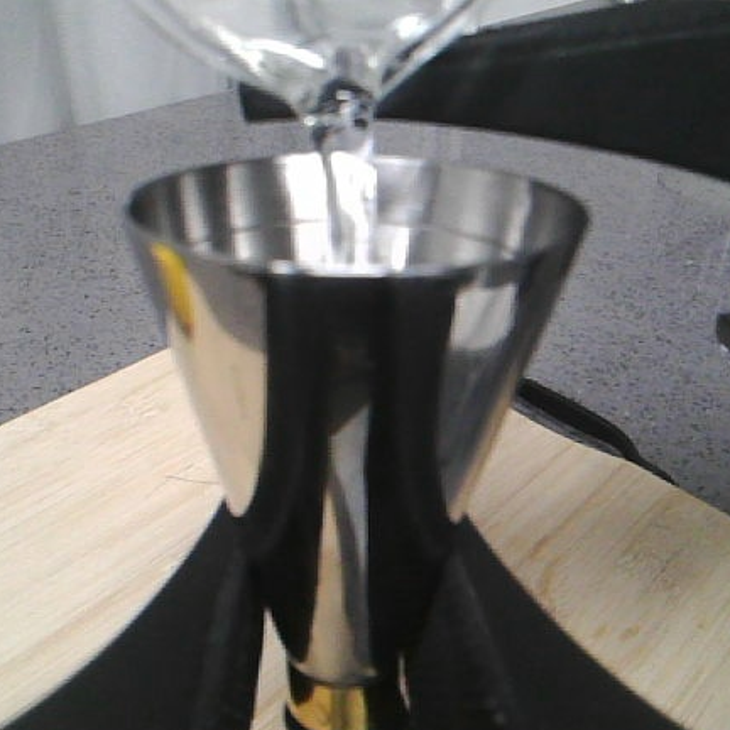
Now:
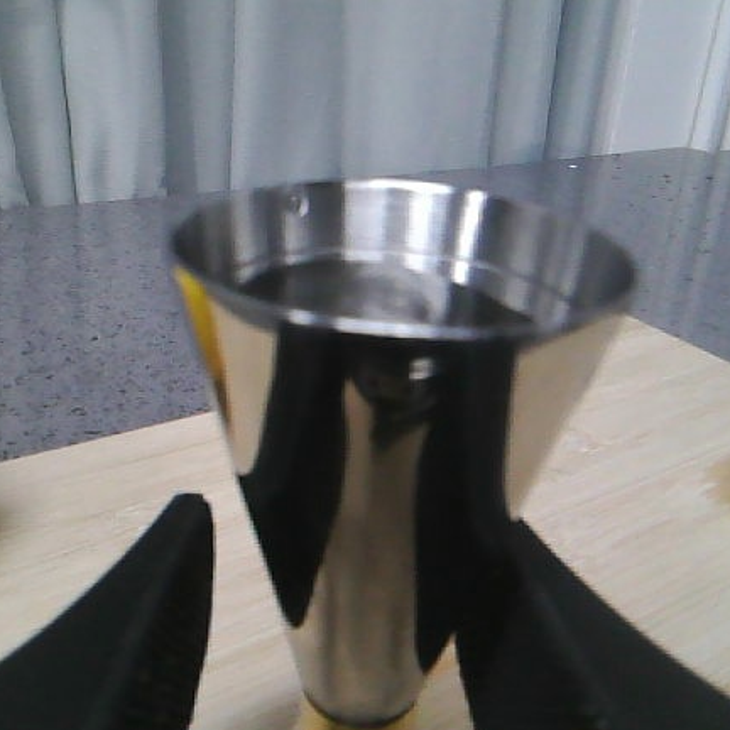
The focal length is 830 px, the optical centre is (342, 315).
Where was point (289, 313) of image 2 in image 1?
moved
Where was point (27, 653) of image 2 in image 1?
on the gripper
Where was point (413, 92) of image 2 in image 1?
[135, 27]
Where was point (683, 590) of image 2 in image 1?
hidden
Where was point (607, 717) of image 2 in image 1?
on the gripper
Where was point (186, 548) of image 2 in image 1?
on the gripper
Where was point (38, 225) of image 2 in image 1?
out of view
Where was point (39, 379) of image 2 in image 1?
out of view
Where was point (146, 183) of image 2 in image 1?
out of view
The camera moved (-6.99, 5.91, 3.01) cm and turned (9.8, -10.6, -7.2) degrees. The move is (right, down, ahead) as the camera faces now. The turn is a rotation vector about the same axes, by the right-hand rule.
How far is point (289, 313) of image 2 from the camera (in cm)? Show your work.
Match in image 1: it moved, so can't triangulate
Depth by eye ≈ 6.7 cm
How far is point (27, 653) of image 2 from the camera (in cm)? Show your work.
Match in image 1: it moves with the camera, so can't triangulate
Depth by eye ≈ 7.4 cm
